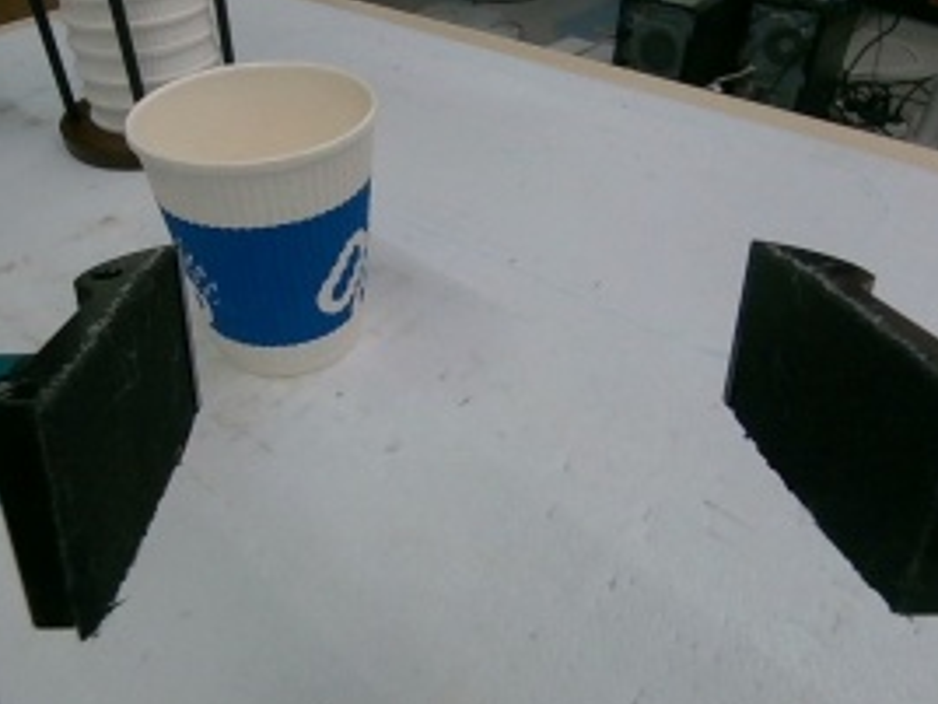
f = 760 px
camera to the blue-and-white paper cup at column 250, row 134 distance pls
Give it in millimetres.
around 275 mm

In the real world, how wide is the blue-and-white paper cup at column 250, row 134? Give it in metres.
around 0.062 m

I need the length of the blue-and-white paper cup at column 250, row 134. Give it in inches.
around 4.2 in

